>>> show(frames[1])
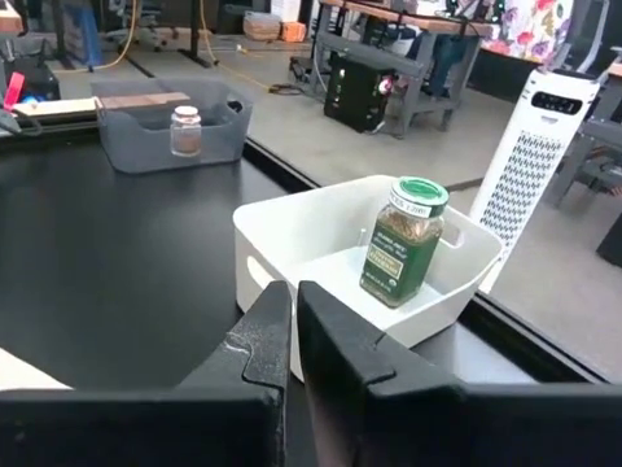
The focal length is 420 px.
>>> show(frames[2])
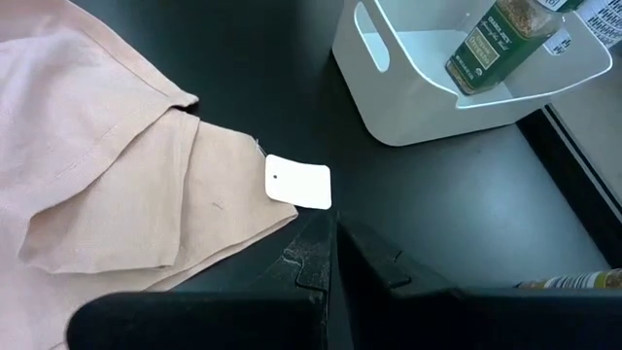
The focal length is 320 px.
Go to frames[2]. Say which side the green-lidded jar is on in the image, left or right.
right
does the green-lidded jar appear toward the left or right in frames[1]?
right
